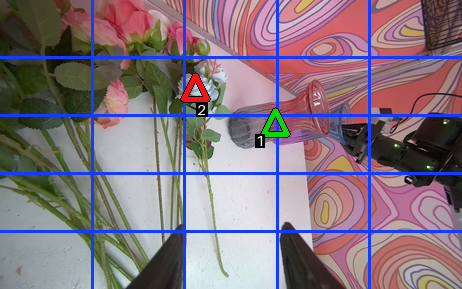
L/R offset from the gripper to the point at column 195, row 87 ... left: 59 millimetres
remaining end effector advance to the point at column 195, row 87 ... 218 millimetres
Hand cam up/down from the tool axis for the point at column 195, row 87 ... up
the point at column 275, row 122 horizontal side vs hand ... right
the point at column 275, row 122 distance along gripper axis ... 262 millimetres
